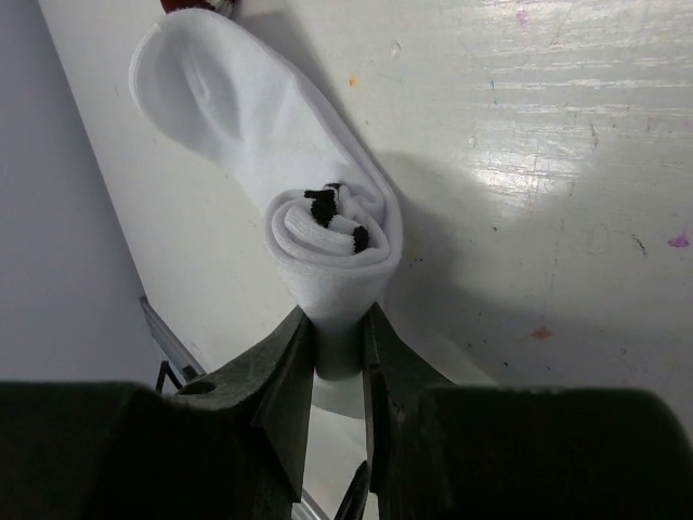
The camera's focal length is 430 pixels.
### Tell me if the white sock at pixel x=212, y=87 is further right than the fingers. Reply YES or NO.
NO

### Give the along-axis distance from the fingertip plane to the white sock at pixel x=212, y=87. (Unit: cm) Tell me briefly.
The approach-axis offset between the TCP and the white sock at pixel x=212, y=87 is 7cm.

